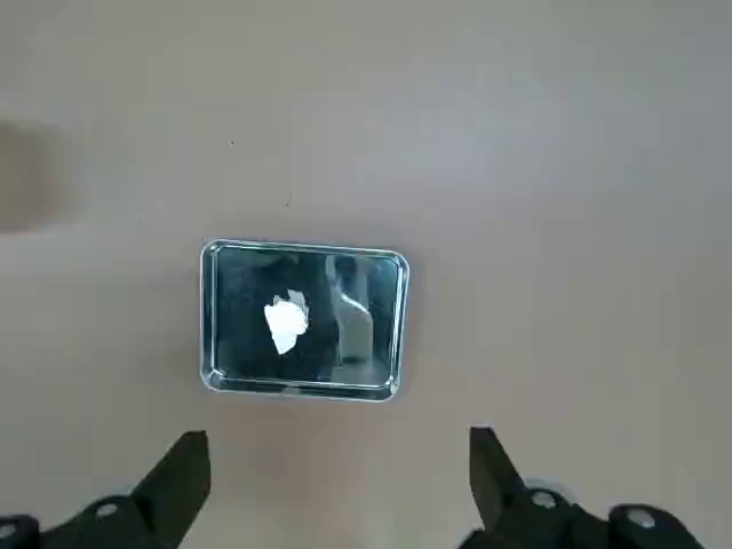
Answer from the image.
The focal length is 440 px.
How far must the fingertips go to be at the metal tray at pixel (303, 319), in cm? Roughly is fine. Say it as you would aloud.
Answer: forty-four centimetres
